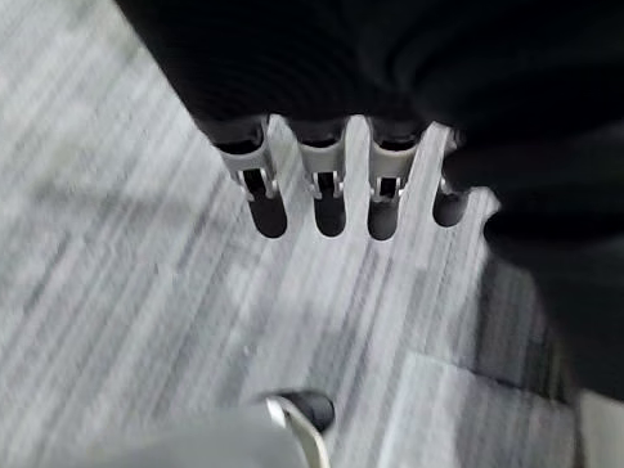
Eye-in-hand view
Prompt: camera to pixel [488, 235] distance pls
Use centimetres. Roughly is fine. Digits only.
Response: 7

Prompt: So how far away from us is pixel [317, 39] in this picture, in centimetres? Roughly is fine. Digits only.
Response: 7

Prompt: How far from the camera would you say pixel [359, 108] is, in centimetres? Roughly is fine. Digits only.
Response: 9

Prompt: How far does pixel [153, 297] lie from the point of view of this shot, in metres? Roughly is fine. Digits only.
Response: 0.51

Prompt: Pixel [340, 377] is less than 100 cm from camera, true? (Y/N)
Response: Y

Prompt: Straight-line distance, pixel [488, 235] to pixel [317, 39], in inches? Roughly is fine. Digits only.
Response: 2

